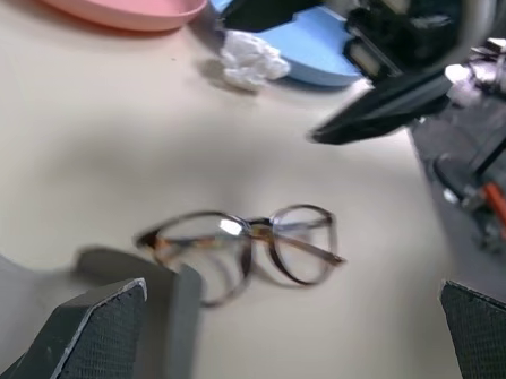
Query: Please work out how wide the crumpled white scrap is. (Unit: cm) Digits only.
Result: 6.0
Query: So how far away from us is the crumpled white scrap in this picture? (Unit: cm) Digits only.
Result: 38.7
